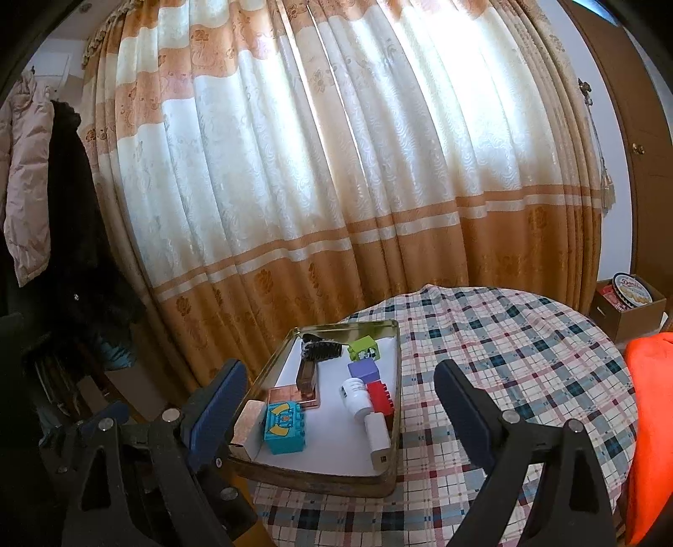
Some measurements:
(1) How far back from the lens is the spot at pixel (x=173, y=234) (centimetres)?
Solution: I'd estimate 82.6 cm.
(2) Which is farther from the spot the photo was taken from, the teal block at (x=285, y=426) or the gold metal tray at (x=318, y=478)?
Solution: It's the teal block.
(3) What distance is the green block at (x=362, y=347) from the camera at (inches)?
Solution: Approximately 15.6 in.
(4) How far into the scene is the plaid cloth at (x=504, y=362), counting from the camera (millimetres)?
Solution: Estimated at 313 mm.
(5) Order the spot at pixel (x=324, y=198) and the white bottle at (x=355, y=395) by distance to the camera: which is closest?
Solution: That would be the white bottle at (x=355, y=395).
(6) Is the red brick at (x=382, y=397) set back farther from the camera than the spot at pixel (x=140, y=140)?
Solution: No
